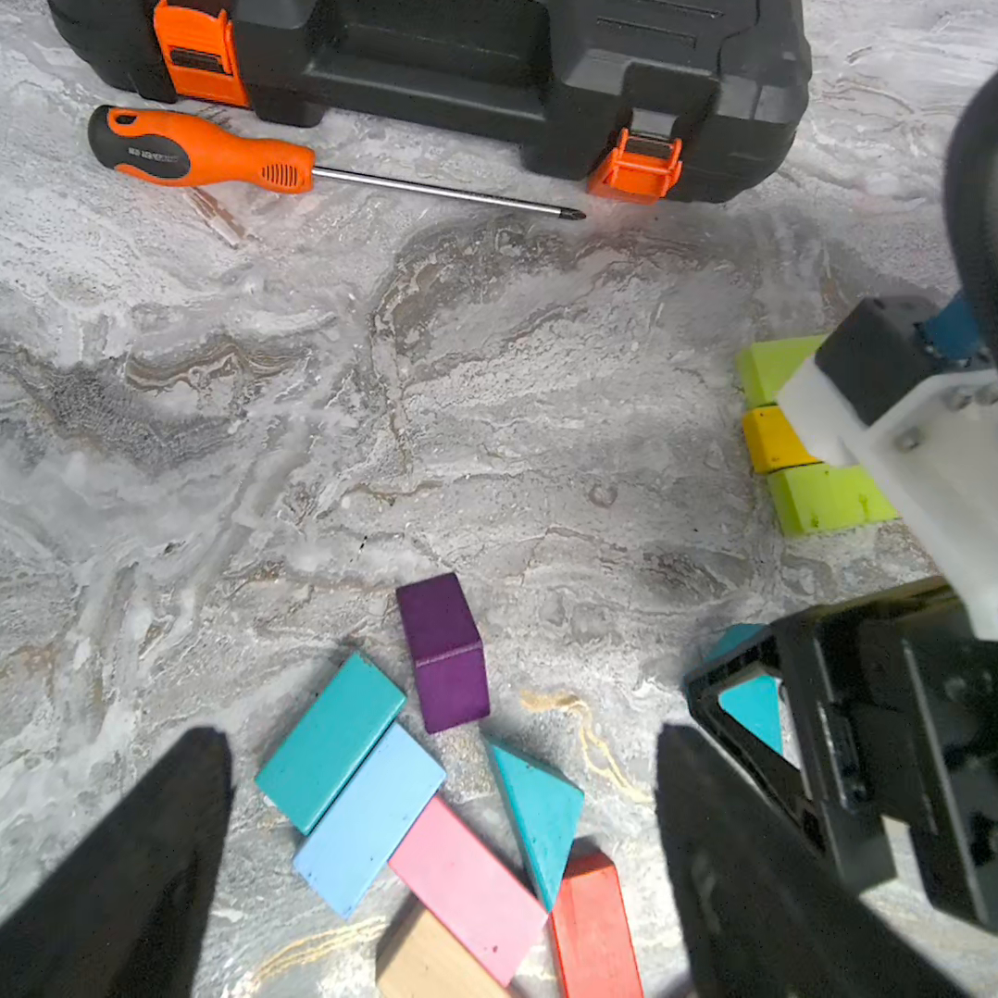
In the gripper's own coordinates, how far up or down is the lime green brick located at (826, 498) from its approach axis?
Down 82mm

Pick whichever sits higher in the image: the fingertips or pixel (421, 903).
The fingertips

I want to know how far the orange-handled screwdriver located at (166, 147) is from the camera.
~309mm

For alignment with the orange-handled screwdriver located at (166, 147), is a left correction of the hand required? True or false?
True

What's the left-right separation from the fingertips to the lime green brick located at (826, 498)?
Right 184mm

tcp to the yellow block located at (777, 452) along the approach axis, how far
~202mm

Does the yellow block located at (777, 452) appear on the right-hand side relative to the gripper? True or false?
True

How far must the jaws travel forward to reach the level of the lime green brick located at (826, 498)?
~188mm

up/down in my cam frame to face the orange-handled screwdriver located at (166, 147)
Up

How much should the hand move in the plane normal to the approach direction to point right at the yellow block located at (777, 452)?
Right 163mm; down 66mm

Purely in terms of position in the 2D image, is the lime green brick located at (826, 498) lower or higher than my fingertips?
Higher

